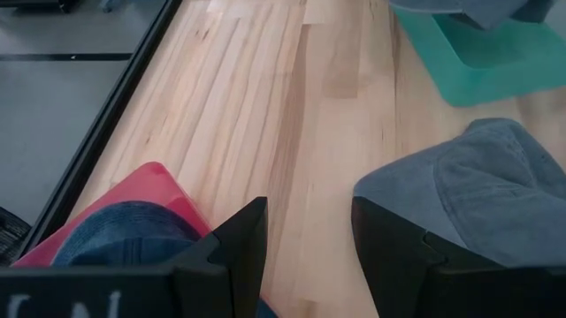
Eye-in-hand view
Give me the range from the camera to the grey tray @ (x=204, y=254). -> I can't spot any grey tray.
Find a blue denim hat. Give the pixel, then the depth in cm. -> (x=124, y=229), 24.1 centimeters
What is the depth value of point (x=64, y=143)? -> Somewhere near 165.3 centimeters.
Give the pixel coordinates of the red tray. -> (x=150, y=181)
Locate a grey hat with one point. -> (x=495, y=193)
